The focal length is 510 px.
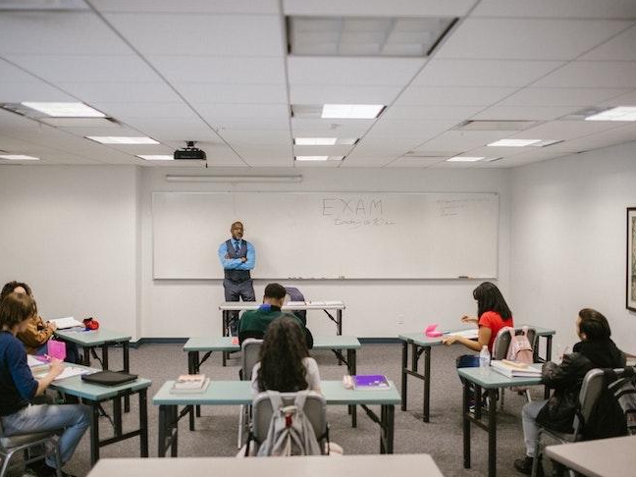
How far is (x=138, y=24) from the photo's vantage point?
2.04m

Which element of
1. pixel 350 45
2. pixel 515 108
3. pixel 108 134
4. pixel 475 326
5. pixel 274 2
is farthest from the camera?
pixel 475 326

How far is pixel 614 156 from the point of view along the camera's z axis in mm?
5242

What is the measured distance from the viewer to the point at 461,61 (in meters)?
2.50

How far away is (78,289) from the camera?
7524mm

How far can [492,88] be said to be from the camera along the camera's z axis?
9.80 feet

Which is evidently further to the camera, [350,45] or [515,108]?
[515,108]

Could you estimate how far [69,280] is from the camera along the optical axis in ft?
24.7

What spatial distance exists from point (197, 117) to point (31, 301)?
1741 millimetres

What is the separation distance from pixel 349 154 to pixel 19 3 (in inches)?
176

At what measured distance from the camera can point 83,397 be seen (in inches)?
128

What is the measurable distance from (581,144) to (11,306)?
5289mm

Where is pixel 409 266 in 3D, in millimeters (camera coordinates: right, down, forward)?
(1420, 432, 7844)

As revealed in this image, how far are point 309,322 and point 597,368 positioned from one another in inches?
196

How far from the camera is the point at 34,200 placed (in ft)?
24.5

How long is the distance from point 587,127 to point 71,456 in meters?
4.81

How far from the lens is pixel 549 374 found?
131 inches

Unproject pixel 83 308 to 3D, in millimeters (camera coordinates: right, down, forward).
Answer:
(-3474, 1041, 7524)

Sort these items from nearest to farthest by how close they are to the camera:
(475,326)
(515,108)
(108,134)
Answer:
(515,108)
(108,134)
(475,326)

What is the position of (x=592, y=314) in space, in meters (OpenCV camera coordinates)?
(1.81, 0.50, 3.35)

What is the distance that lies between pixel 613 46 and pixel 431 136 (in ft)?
8.10

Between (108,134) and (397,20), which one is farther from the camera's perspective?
(108,134)

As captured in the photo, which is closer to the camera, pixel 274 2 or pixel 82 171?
pixel 274 2
